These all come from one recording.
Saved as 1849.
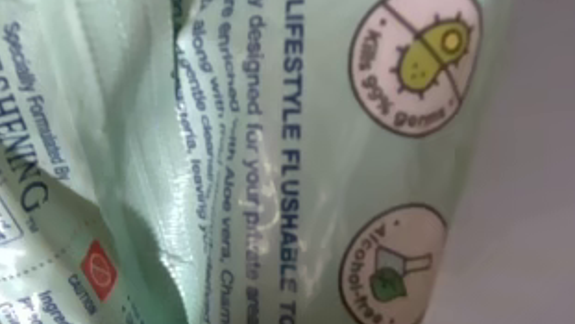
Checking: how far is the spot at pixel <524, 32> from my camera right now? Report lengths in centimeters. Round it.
approximately 15 cm
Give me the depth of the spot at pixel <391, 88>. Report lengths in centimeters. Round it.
approximately 6 cm
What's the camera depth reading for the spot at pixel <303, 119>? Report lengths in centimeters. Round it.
approximately 6 cm
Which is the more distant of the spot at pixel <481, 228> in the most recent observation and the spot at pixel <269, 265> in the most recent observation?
the spot at pixel <481, 228> in the most recent observation
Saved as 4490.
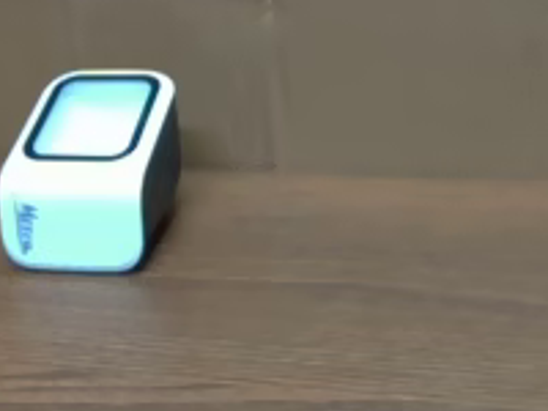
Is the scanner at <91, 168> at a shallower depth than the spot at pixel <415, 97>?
yes
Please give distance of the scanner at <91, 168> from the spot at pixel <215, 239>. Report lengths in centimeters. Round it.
approximately 9 cm
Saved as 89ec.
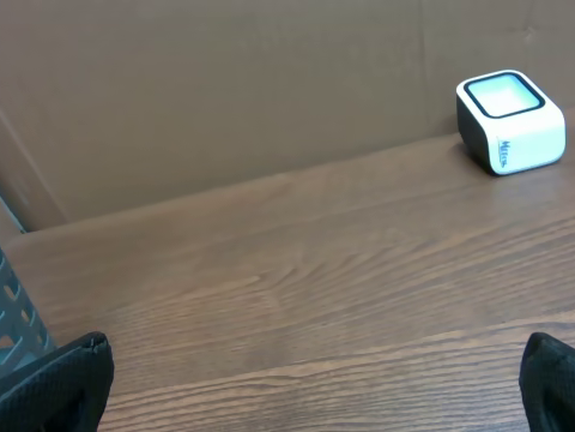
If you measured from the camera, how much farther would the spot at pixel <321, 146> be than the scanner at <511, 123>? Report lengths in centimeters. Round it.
approximately 20 cm
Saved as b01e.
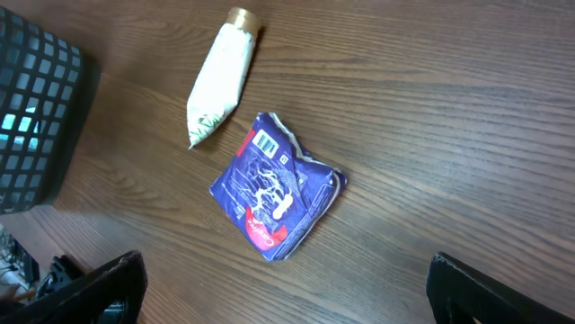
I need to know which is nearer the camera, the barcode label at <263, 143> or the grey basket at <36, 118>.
the barcode label
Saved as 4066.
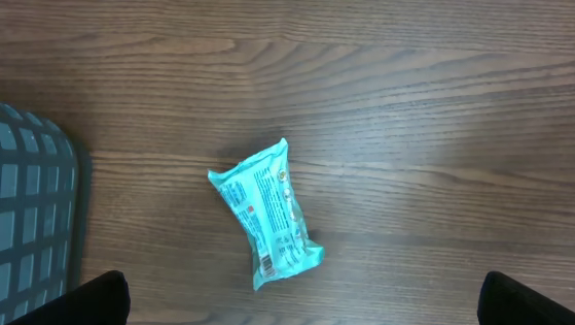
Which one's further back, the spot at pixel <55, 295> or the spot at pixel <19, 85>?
the spot at pixel <19, 85>
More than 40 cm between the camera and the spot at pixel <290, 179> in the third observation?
yes
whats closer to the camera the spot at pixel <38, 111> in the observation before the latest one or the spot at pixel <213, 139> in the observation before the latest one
the spot at pixel <213, 139> in the observation before the latest one
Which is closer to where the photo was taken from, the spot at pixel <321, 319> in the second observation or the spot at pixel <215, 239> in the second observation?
the spot at pixel <321, 319> in the second observation
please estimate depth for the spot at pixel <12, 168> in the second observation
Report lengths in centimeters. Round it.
approximately 53 cm
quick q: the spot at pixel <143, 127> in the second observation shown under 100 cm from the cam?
yes
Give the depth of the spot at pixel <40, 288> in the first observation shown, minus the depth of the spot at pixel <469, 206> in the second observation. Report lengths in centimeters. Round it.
-51 cm
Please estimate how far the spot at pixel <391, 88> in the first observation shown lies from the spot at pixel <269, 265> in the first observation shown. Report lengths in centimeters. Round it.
approximately 2 cm
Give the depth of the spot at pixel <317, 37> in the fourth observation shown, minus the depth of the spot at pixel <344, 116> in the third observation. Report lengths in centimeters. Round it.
-21 cm
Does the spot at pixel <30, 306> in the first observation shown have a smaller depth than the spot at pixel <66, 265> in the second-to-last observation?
yes
